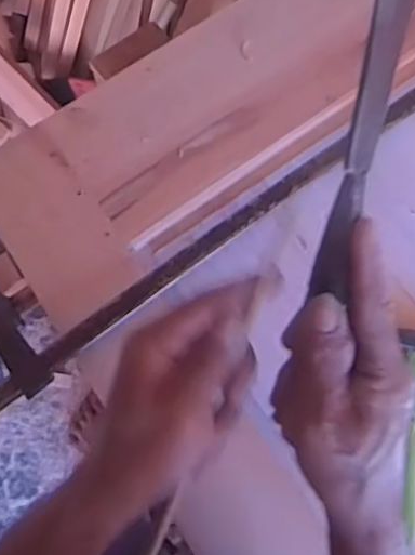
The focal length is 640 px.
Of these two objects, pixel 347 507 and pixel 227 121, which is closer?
pixel 347 507

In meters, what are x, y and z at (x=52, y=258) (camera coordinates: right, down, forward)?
(-0.179, -0.025, 0.745)

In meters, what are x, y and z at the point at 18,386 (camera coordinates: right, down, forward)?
(-0.197, 0.110, 0.695)

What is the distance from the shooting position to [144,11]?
1.228 meters

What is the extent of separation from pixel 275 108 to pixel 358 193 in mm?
466

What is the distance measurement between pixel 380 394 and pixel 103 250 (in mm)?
459

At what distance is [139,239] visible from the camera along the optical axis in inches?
29.63

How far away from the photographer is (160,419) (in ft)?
1.147

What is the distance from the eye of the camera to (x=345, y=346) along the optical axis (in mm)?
358

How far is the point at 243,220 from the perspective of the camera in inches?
29.12

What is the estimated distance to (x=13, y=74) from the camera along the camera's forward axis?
134.0 centimetres

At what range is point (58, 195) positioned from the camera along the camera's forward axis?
75.9cm

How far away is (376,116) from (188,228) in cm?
43.3

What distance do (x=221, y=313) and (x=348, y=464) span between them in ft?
0.341

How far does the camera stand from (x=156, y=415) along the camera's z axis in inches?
13.77

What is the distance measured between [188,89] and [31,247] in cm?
27.4

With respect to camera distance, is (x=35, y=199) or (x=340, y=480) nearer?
(x=340, y=480)

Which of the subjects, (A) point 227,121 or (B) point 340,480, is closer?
(B) point 340,480

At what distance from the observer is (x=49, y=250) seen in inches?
29.39

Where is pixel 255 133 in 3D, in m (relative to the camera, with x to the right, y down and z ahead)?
(0.060, -0.180, 0.780)

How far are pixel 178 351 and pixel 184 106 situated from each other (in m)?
0.491
